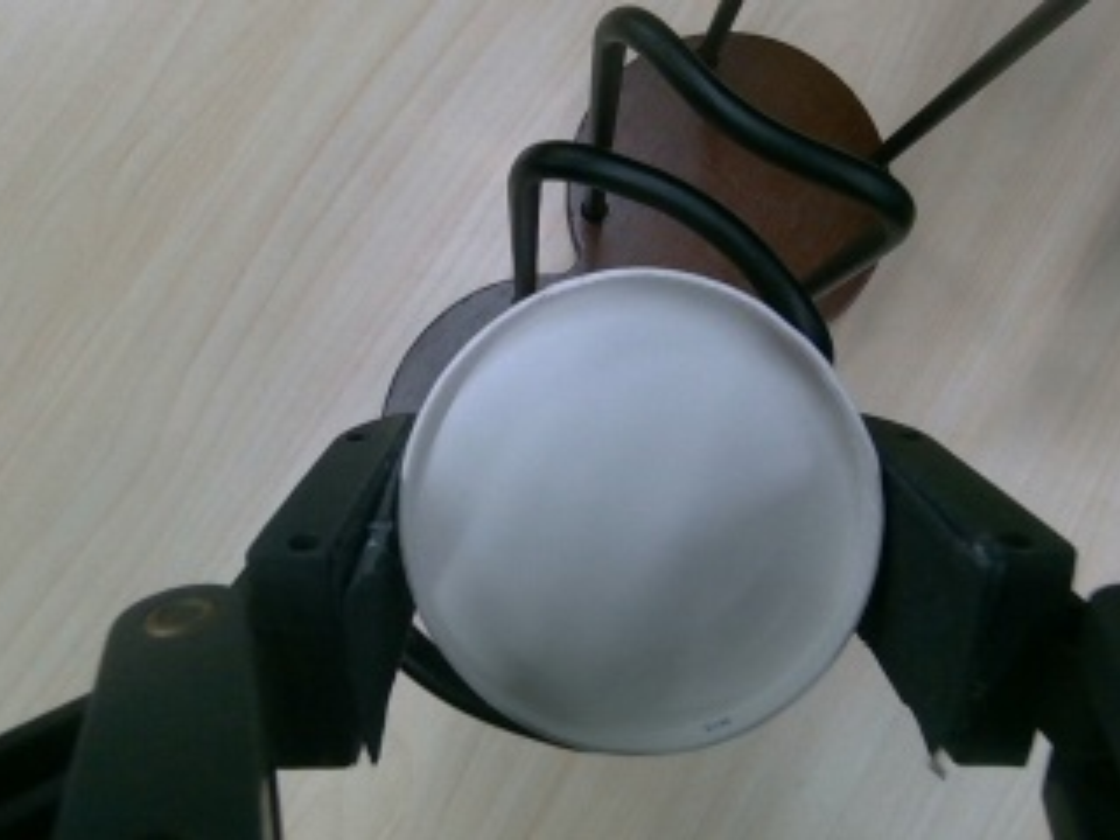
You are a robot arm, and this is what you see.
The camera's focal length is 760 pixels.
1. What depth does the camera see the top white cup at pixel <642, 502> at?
Approx. 8.3 centimetres.
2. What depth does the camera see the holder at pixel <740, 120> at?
Approx. 12.8 centimetres.
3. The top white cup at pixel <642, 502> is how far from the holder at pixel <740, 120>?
Approx. 7.7 centimetres.
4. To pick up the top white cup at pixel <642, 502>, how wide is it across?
Approx. 5.2 centimetres.
